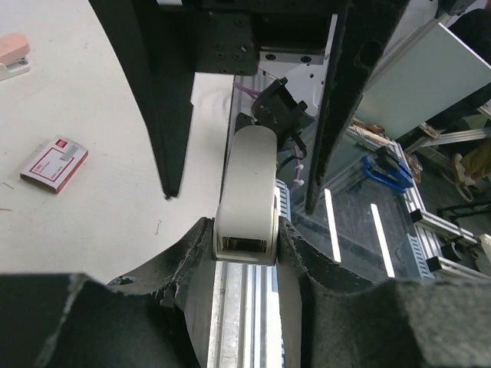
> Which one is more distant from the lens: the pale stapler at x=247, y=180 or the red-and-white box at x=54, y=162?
red-and-white box
